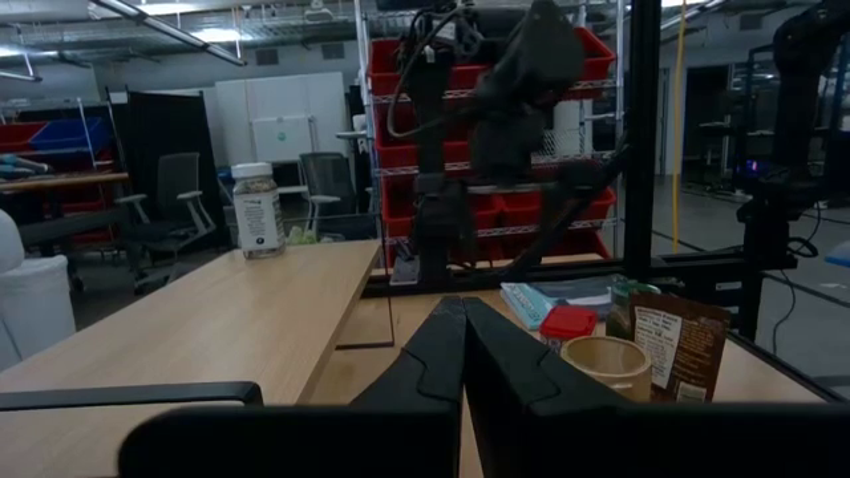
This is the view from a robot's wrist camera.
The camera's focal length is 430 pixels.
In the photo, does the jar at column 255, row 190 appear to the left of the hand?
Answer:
yes
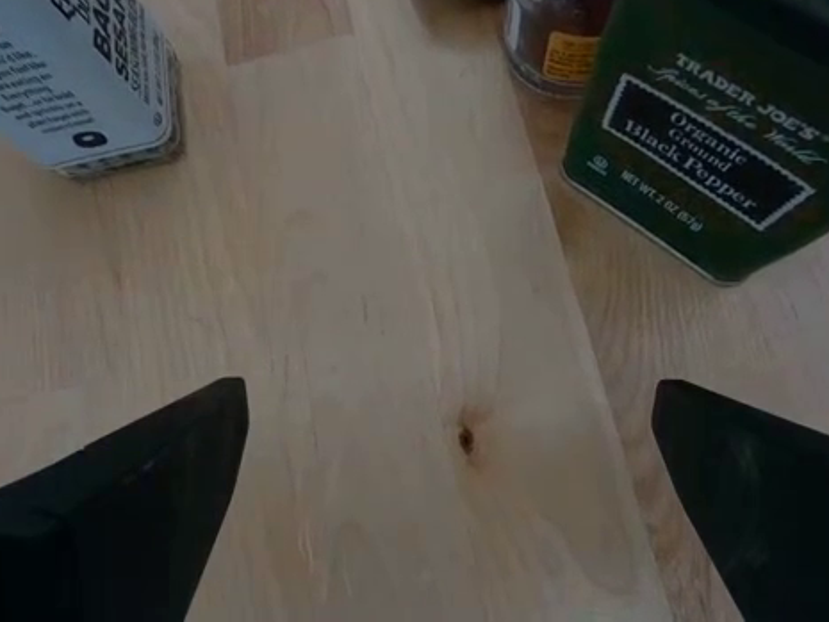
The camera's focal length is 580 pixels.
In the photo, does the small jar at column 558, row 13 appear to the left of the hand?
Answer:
no
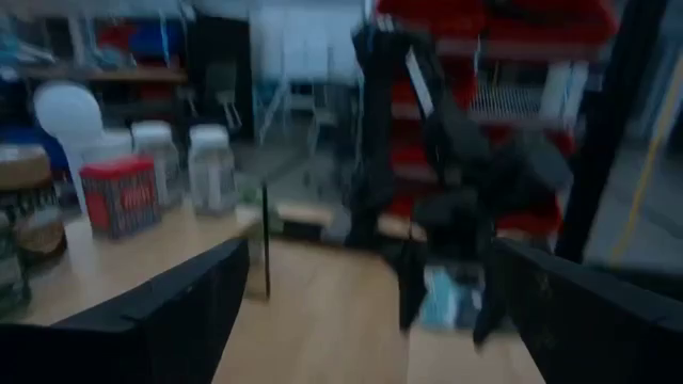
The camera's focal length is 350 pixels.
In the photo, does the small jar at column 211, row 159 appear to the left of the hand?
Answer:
yes
